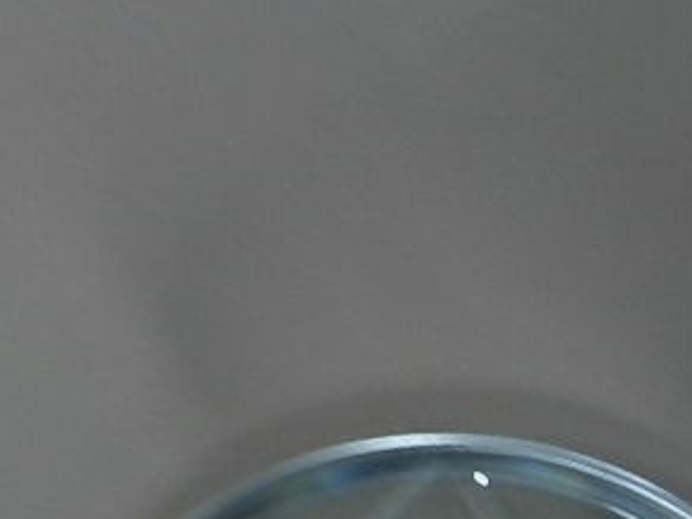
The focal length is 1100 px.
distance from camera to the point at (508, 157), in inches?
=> Roughly 9 inches.
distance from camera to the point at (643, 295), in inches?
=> Roughly 9 inches.
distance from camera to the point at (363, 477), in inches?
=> Roughly 8 inches.
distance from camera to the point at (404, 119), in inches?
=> Roughly 9 inches.
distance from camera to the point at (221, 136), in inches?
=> Roughly 9 inches.
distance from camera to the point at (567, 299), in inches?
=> Roughly 9 inches.
